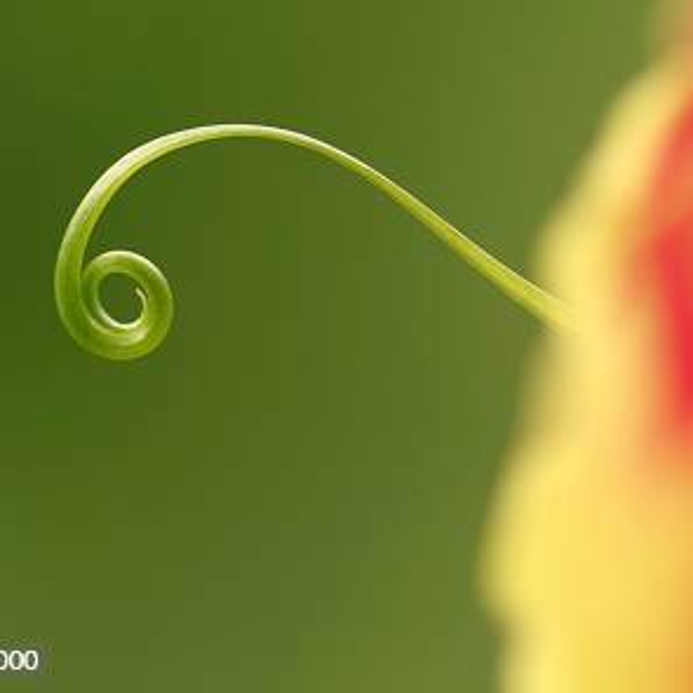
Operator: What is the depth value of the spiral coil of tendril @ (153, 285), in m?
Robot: 0.11
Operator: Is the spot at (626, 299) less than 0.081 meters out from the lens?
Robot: No
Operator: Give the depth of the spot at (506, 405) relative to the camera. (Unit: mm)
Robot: 114
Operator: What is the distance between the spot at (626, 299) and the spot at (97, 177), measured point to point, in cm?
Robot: 3
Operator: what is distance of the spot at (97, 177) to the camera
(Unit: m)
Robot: 0.11
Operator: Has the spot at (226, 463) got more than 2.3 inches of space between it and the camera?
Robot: Yes
